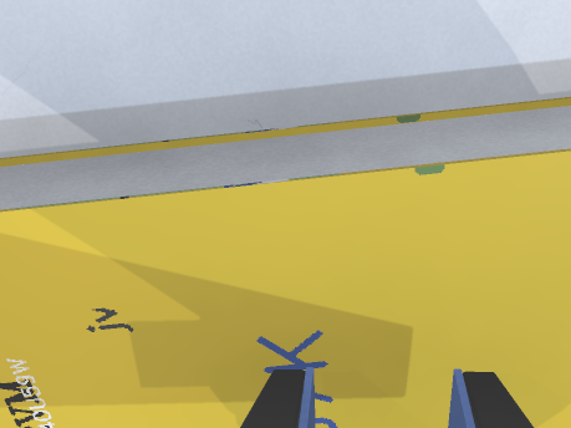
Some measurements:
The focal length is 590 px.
Question: Left/right offset of pixel (182, 233) with respect to the end effector?
1: 33mm right
2: 33mm left
Answer: 2

Question: From the tips of the fingers, how far forward along the approach axis is the book at (383, 302) in millimetres?
Answer: 9mm

Question: Need to align with the book at (383, 302): what's my horizontal and vertical correction in millimetres?
Answer: 0mm right; 15mm up

Question: Next target pixel (55, 138): what gripper-frame move gets the fingertips there?
1: 65mm left; 38mm up; 34mm forward
2: 65mm left; 38mm down; 34mm forward
3: 65mm right; 38mm up; 34mm forward
4: 65mm right; 38mm down; 34mm forward
Answer: 1

